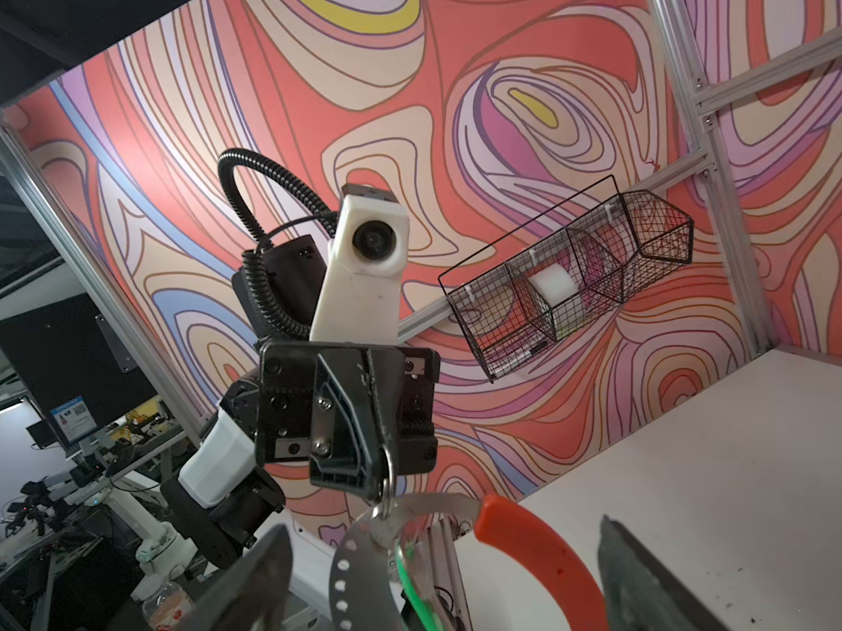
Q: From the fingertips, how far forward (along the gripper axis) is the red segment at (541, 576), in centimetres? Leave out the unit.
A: 2.1
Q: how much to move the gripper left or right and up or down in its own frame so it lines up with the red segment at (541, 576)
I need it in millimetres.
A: 38 to the right and 46 down
